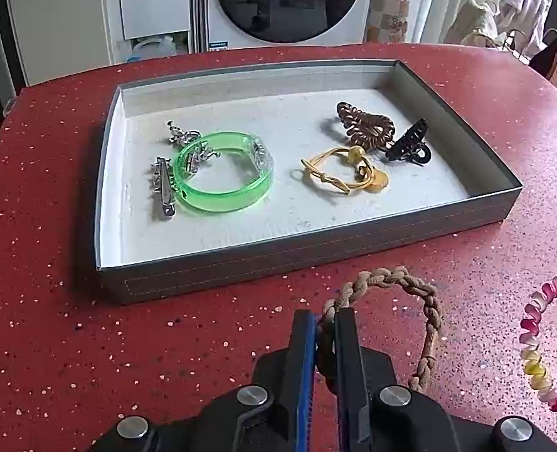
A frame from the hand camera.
The surface at (238, 49) is how far from the camera, in inches?
Answer:
18.0
Find the real distance, not the image one, between the surface at (10, 365) and the surface at (238, 49). I need it in inches.
Answer:
16.7
How far is the surface at (155, 435) from where the picture was taken, in inches?
Answer:
2.8
